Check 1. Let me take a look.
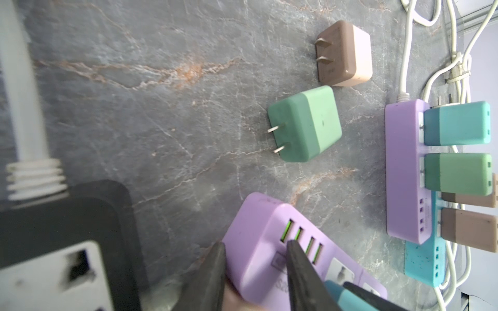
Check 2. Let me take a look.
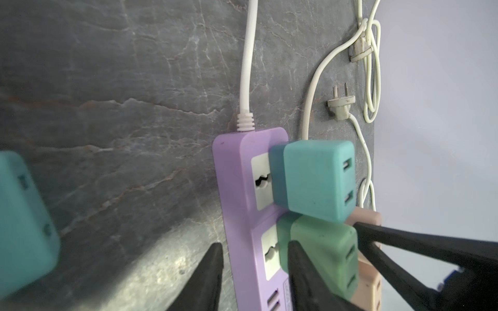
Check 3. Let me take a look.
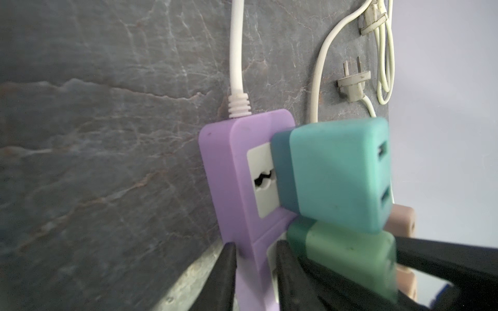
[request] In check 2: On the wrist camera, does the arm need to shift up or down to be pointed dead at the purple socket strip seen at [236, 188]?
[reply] up
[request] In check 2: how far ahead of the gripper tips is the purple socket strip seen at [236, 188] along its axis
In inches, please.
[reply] 1.1 in
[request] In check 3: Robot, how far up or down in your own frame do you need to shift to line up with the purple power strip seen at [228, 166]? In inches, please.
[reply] up 1.8 in
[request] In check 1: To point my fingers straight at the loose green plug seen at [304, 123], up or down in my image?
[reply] up
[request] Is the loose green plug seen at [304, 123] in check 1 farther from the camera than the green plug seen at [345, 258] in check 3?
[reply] yep
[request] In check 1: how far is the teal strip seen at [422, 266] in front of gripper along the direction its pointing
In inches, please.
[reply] 3.3 in
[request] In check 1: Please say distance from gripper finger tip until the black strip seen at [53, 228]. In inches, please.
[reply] 3.1 in
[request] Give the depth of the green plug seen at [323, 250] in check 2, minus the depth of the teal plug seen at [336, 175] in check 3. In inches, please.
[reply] 1.2 in
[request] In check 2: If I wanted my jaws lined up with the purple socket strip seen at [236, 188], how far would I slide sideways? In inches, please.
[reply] left 0.3 in
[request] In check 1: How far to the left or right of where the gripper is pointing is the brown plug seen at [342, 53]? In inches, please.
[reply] right 2.9 in
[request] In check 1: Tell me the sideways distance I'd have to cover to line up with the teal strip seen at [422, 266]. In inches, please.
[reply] right 9.2 in
